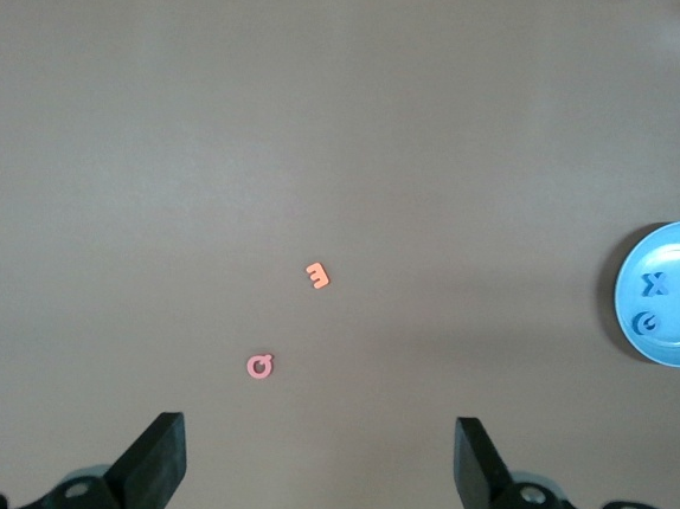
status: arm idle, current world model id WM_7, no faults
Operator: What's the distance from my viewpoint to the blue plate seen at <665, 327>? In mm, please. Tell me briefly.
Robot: 615 millimeters.
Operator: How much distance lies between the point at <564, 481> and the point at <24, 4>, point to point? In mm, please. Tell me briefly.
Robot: 981 millimeters
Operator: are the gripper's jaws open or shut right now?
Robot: they're open
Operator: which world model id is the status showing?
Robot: WM_7
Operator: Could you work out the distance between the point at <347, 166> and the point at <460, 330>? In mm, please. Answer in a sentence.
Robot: It's about 272 millimeters.
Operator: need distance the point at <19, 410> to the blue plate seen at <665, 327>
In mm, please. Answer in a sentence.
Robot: I'd say 904 millimeters.
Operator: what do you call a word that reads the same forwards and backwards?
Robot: a palindrome
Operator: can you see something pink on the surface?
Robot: yes, a pink letter
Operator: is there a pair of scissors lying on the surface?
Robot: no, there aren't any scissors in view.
